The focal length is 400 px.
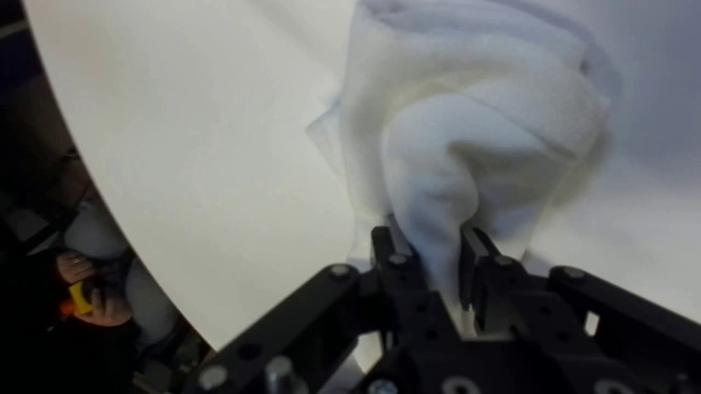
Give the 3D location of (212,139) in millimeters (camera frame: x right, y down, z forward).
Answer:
(-76, -33, 223)

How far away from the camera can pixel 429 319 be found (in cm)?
9.3

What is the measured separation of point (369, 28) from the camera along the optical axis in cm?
14.4

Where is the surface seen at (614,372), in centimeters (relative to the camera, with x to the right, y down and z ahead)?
(5.0, 3.3, 7.6)

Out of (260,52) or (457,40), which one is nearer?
(457,40)

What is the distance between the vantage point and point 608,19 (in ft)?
0.399

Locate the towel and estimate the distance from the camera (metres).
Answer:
[465, 115], 0.140 metres

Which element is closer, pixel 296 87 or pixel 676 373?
pixel 676 373

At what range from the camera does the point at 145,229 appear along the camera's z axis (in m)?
0.322

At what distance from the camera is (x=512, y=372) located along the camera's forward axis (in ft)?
0.285

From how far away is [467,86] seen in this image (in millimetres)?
140

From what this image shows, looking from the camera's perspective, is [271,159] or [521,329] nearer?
[521,329]

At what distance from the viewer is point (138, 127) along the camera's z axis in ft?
0.787

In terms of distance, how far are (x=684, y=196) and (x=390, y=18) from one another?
12.5cm

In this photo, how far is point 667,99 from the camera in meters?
0.129

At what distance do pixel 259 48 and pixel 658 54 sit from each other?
5.67 inches

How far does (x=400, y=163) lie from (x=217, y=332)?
0.334 meters

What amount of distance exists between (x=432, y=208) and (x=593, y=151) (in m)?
0.064
